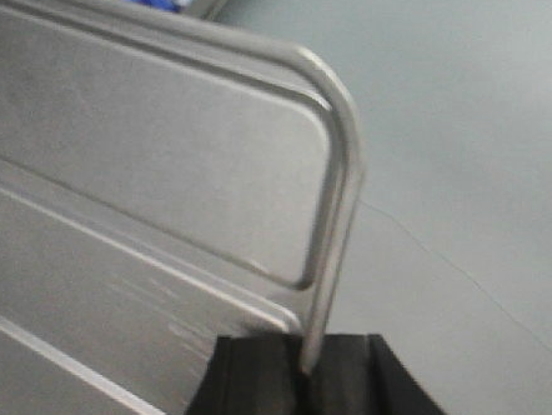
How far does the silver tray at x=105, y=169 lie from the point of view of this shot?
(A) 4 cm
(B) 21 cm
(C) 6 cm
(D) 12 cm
(D)

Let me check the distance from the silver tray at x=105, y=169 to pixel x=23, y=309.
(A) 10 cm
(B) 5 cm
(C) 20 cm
(B)

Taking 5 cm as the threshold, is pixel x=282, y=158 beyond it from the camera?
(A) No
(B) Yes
(B)

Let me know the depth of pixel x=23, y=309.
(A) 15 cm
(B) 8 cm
(A)

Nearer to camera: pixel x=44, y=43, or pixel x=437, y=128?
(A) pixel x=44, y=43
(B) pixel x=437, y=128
(A)

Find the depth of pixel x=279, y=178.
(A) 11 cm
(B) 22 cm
(A)

